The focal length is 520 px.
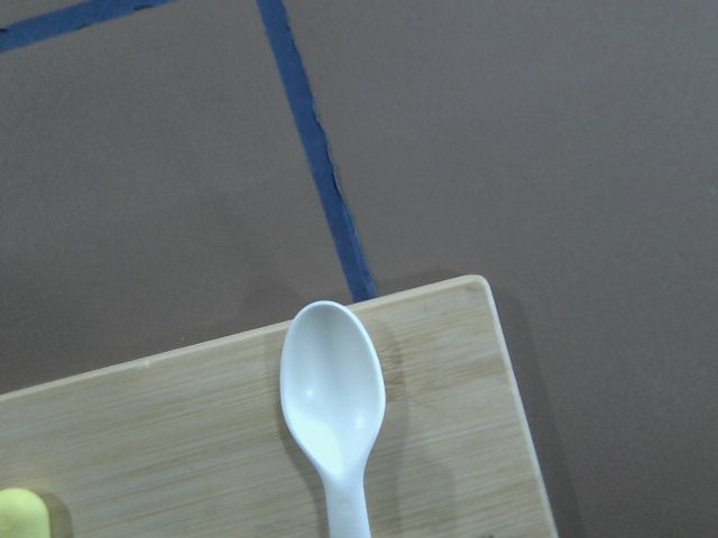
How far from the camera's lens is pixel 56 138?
0.197m

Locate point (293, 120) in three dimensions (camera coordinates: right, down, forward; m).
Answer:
(-0.025, -0.058, 0.199)

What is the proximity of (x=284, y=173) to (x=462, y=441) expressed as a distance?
116mm

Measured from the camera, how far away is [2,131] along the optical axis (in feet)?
0.645

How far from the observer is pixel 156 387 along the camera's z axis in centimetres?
17.7

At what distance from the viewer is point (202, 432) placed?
0.176 meters

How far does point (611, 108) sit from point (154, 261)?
184 millimetres

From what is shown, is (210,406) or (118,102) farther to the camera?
(118,102)

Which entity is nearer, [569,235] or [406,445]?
[406,445]

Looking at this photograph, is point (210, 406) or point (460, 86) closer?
point (210, 406)

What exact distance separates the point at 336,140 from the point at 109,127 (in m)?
0.086

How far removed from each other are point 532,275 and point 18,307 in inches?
7.58

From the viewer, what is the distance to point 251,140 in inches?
7.80

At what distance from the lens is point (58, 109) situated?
197 mm

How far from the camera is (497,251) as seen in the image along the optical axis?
0.647 feet

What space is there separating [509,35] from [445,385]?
13.5cm

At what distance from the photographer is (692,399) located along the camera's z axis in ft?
0.642

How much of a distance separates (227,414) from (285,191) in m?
0.083

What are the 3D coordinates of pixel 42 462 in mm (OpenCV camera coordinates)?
(-107, 64, 175)

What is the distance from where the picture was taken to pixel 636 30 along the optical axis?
203 millimetres

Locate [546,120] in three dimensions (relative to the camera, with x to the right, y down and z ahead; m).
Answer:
(0.072, -0.058, 0.200)
